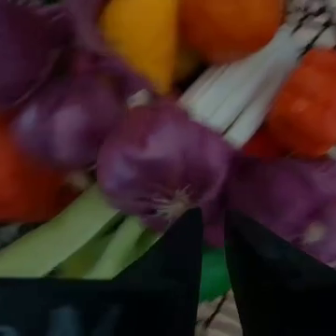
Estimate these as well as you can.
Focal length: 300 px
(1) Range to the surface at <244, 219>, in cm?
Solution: roughly 9.2 cm
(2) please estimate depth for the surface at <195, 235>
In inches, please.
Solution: roughly 3.2 in
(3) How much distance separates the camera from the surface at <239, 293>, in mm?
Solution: roughly 86 mm
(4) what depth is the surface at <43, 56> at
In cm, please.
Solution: roughly 15.3 cm
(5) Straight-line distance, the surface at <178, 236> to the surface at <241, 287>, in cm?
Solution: roughly 2.4 cm
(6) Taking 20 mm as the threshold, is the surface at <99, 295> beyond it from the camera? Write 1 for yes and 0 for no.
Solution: 1
